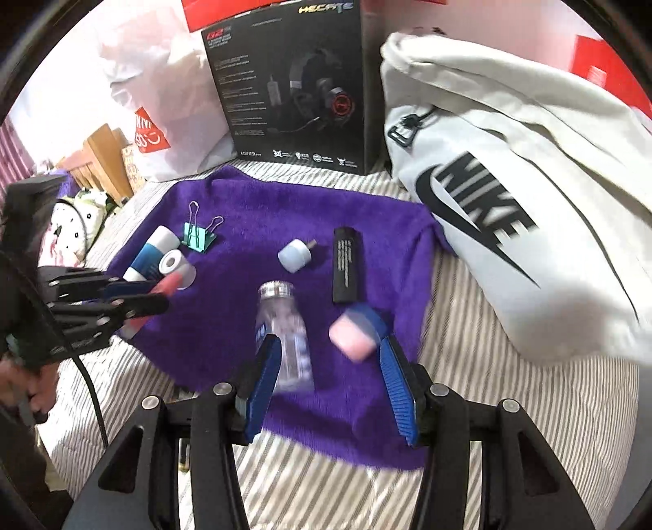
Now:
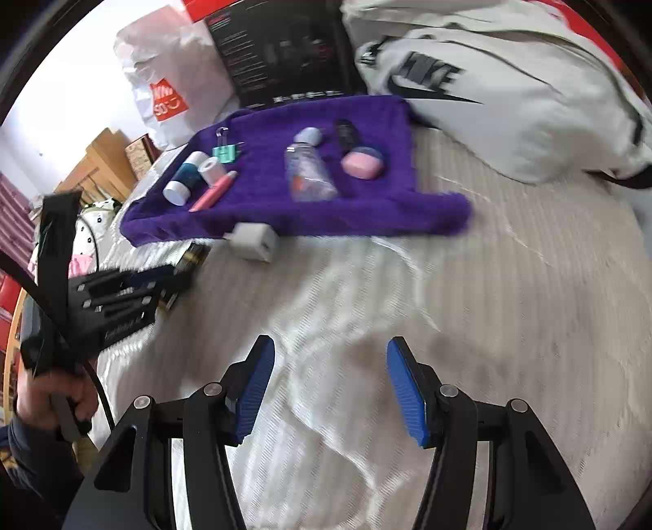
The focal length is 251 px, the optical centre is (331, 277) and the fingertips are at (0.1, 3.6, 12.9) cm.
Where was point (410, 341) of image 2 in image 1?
out of view
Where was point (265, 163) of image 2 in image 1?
[239, 276]
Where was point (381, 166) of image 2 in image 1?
[374, 348]
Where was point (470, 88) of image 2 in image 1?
[535, 261]
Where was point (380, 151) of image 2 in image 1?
[382, 313]
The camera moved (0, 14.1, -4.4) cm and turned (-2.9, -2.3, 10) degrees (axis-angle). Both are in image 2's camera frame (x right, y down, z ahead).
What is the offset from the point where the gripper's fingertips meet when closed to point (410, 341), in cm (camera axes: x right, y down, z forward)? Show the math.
In image 1: out of view, so can't triangulate
Depth by eye ≈ 15.5 cm
Right of the camera ≈ 5.2 cm
Down from the camera ≈ 4.2 cm
Offset = (right, down, depth) − fingertips = (5.2, 4.2, 15.5) − (0.1, 3.6, 12.9) = (5.1, 0.6, 2.6) cm
Between the fingers? no
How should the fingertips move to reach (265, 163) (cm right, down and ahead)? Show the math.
In image 1: (239, 276)
Lens distortion: too large to triangulate
Depth by eye ≈ 27.8 cm
Right of the camera ≈ -8.0 cm
Down from the camera ≈ -14.0 cm
Offset = (right, down, depth) − fingertips = (-8.0, -14.0, 27.8) − (0.1, 3.6, 12.9) = (-8.1, -17.6, 14.9) cm
Between the fingers? no
